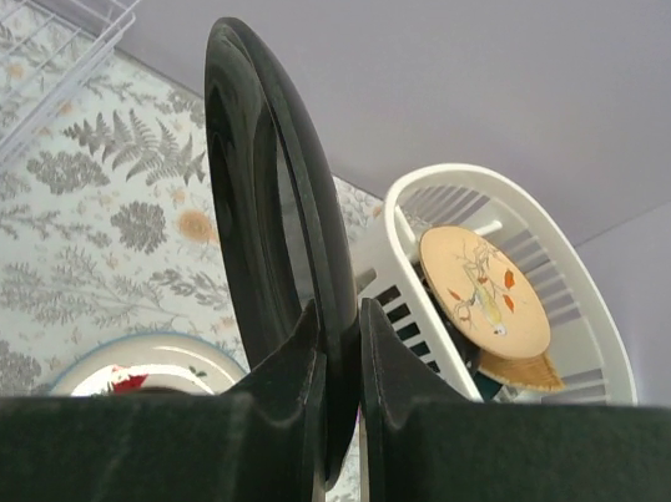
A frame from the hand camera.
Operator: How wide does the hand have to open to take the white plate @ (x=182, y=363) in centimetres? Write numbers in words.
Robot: Five centimetres.
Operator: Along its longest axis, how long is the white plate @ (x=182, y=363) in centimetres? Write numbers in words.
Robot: Fourteen centimetres.
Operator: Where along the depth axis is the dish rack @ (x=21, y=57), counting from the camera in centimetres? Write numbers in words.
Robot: Fifty-three centimetres.
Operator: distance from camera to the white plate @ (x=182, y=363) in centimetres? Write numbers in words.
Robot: Forty-seven centimetres.
